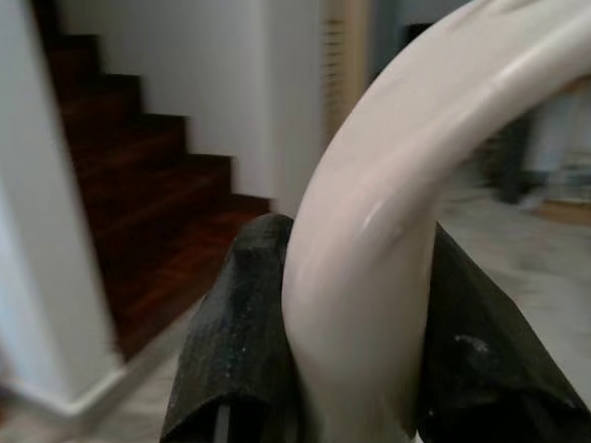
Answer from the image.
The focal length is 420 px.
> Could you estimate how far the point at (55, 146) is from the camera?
Around 31.3 inches
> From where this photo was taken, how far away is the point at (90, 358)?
Around 35.3 inches
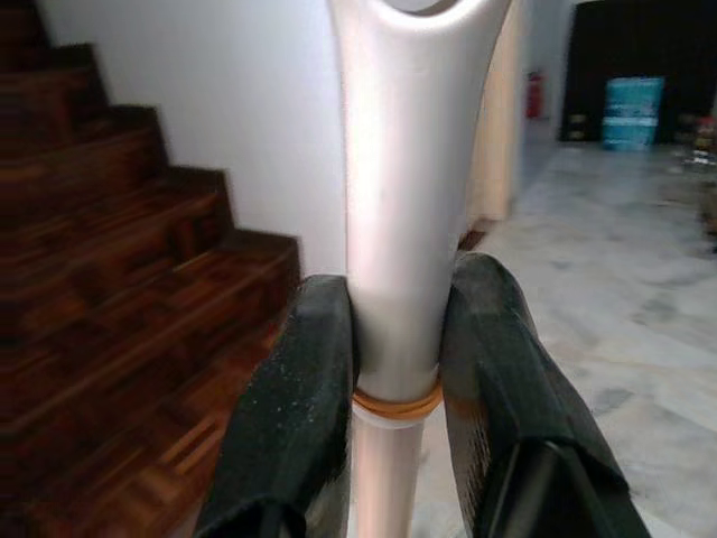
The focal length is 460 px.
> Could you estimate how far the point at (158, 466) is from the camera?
Around 30.7 inches
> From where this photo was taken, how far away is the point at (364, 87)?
Around 2.6 inches
